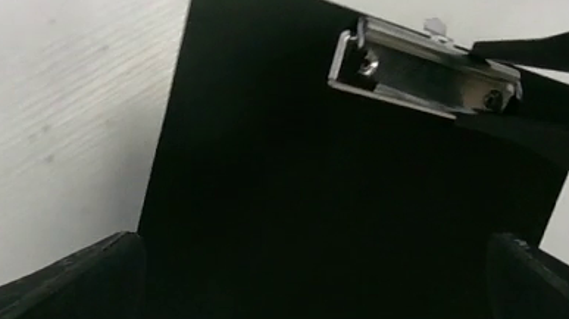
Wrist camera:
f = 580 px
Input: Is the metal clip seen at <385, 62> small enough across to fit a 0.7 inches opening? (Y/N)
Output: N
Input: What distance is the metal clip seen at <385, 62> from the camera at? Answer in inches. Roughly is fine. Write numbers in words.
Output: nine inches
